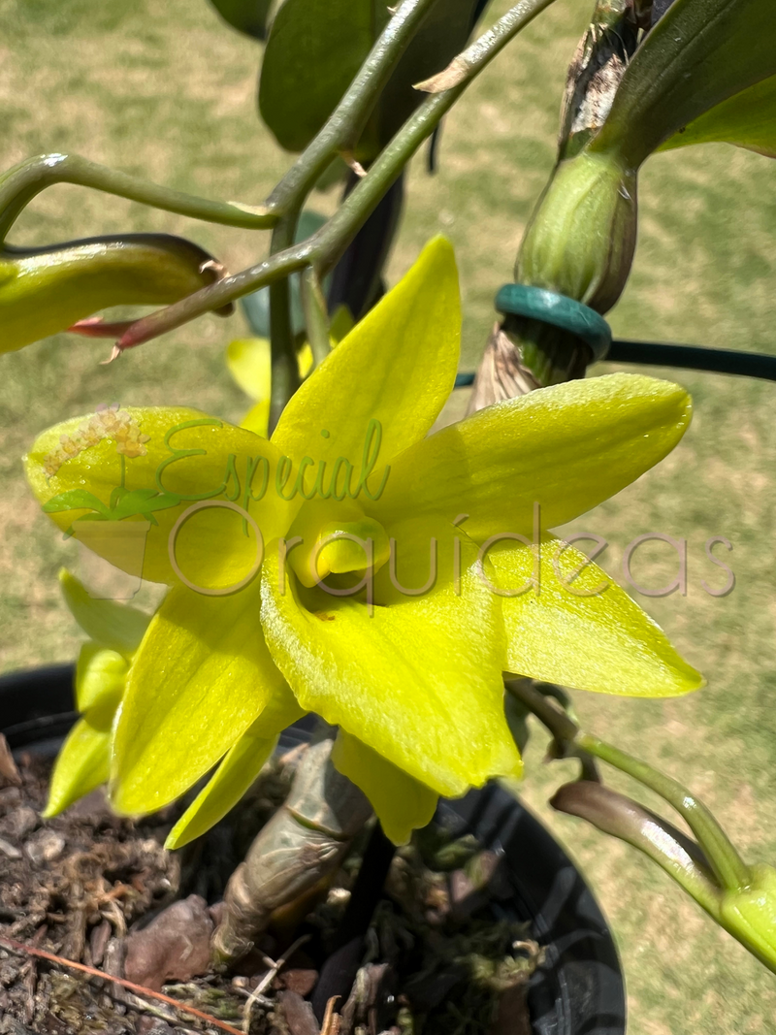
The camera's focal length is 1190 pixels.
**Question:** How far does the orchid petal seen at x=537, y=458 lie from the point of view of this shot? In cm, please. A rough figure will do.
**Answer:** 11 cm

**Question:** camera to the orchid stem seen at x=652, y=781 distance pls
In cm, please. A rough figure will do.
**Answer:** 12 cm

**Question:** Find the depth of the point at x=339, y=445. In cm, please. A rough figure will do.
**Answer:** 10 cm

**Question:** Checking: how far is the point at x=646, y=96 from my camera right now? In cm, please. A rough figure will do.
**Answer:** 11 cm

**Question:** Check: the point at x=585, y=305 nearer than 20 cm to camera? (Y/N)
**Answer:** Y

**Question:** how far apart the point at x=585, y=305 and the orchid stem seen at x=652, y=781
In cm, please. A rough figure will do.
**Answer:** 5 cm

